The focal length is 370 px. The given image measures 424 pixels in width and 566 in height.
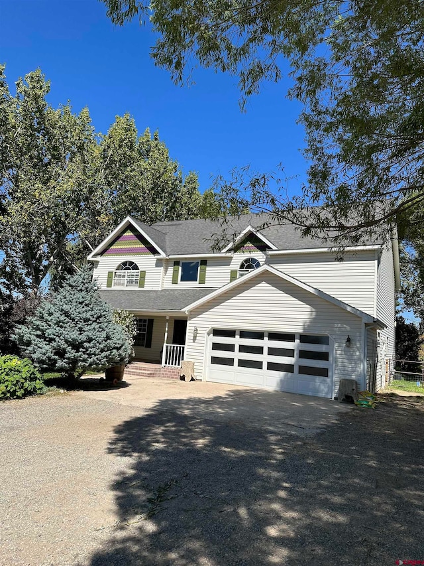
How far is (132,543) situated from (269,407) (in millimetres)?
7818

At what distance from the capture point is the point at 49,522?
3.72 meters

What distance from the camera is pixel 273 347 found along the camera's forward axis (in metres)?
14.4

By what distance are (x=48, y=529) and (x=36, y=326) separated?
29.0 ft

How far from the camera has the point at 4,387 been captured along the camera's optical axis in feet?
31.9

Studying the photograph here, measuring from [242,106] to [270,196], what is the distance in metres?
1.79

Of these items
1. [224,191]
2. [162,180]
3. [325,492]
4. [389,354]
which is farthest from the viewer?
[162,180]

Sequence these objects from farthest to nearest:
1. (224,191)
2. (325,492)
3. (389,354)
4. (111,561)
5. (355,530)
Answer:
1. (389,354)
2. (224,191)
3. (325,492)
4. (355,530)
5. (111,561)

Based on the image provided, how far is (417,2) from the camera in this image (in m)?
5.73

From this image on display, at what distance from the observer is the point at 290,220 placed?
7.25 metres

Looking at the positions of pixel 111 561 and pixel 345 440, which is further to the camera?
pixel 345 440

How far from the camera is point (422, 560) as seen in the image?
3.25m

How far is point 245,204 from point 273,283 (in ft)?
25.6

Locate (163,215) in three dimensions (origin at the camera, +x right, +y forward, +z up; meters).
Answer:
(-4.52, 34.91, 6.36)

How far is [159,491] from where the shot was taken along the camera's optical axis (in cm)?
455

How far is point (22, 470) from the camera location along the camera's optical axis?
5.07m

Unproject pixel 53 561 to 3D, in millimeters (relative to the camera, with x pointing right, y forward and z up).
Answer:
(-1318, 3092, -2315)

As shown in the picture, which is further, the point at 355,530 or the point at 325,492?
the point at 325,492

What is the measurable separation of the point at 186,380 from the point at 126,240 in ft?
32.8

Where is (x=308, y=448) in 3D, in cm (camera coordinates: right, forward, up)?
(175, 671, -300)

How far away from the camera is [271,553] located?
130 inches

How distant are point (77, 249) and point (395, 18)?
1162 inches

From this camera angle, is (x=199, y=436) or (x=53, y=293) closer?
(x=199, y=436)
